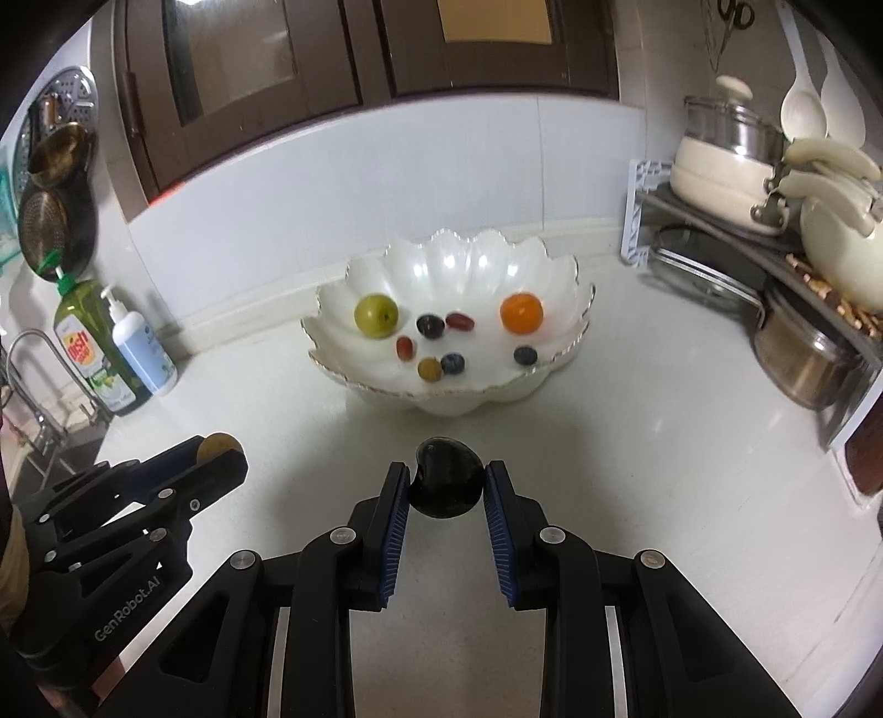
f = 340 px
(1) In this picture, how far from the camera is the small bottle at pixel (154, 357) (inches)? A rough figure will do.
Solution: Roughly 14in.
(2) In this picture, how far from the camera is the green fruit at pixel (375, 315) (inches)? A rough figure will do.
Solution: Roughly 14in.
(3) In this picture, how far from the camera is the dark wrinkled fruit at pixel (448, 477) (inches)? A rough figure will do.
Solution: Roughly 4in.
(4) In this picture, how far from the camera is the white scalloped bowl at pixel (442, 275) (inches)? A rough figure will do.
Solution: Roughly 17in.
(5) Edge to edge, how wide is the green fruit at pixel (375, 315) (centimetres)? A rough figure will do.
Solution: I'd estimate 5cm.
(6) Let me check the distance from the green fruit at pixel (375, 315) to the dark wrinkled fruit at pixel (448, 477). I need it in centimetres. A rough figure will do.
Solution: I'd say 27cm.
